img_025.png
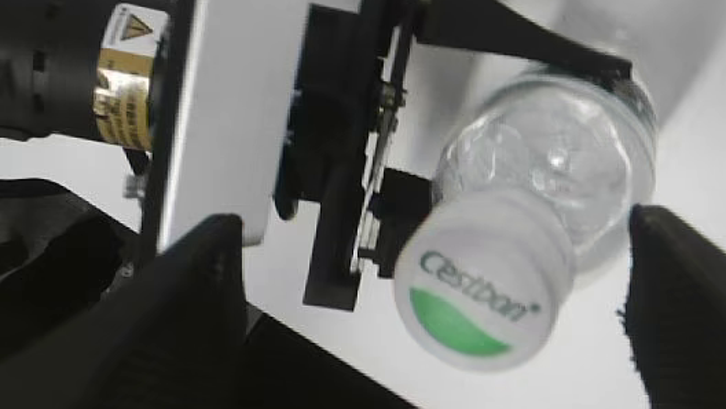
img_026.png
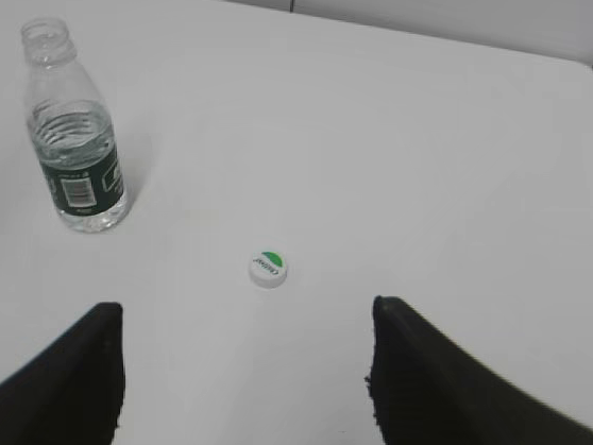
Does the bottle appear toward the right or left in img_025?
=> right
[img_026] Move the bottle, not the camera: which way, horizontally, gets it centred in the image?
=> right
